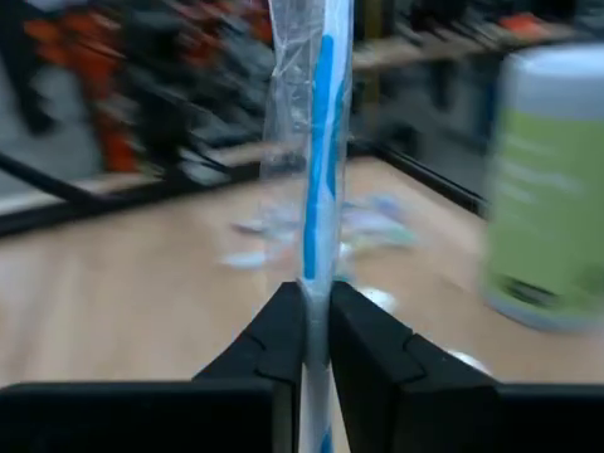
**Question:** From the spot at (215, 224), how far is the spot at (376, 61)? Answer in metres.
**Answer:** 1.948

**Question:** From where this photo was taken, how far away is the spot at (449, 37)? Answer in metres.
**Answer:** 2.636

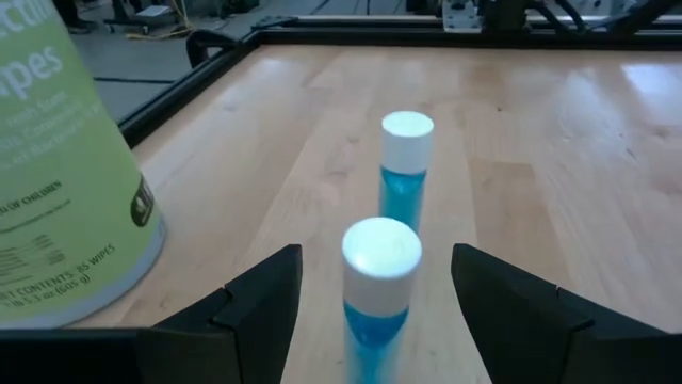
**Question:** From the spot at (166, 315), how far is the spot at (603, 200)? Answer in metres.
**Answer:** 0.289

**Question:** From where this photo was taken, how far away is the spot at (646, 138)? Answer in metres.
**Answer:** 0.294

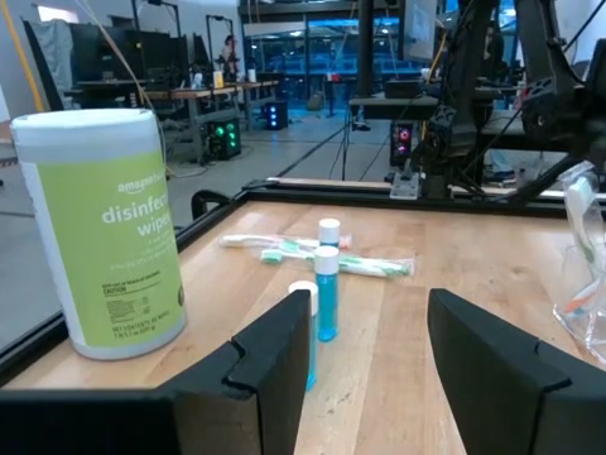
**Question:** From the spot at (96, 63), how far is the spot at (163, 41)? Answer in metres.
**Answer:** 1.039

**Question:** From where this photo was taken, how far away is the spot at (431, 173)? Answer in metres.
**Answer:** 0.749

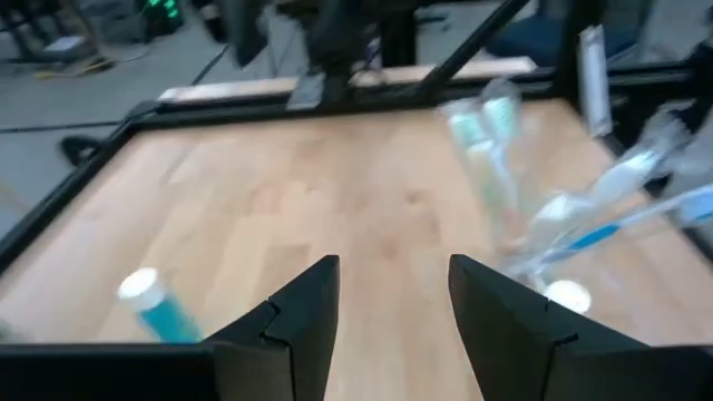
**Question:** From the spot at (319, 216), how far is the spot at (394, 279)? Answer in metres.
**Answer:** 0.127

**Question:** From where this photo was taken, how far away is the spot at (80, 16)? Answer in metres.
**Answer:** 3.831

